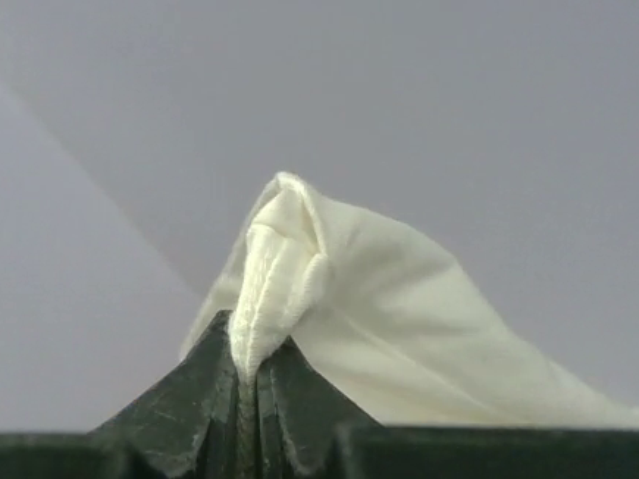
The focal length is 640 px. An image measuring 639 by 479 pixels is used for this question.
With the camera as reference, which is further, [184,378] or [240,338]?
[240,338]

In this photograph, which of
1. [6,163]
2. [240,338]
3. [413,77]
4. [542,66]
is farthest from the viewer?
[6,163]

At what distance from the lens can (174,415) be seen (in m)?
0.082

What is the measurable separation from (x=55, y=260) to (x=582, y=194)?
0.631 metres

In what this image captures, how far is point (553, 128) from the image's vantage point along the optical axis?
0.521 meters

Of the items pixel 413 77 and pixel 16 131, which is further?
pixel 16 131

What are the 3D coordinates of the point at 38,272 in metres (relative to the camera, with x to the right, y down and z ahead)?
(-0.368, 0.043, 0.804)

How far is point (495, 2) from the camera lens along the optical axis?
487 millimetres

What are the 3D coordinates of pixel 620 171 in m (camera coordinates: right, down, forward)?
(0.232, -0.053, 0.518)

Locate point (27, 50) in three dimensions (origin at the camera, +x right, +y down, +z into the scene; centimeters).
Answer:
(-36.4, -23.5, 76.2)

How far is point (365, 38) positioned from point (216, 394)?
509mm

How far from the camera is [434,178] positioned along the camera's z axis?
60.8 cm

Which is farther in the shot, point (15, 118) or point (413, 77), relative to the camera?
point (15, 118)

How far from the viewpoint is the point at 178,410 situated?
84 millimetres

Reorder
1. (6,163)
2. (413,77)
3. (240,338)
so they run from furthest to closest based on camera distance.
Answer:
(6,163), (413,77), (240,338)

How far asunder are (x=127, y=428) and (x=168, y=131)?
2.272 ft

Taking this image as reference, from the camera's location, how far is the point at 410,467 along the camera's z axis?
0.033m

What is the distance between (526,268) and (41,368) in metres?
0.595

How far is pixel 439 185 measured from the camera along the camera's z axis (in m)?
0.609

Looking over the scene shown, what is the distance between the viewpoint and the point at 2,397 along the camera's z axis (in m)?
0.759

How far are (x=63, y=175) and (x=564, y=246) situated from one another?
0.622m

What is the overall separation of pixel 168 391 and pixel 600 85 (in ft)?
1.541

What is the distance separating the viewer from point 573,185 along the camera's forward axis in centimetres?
54.7
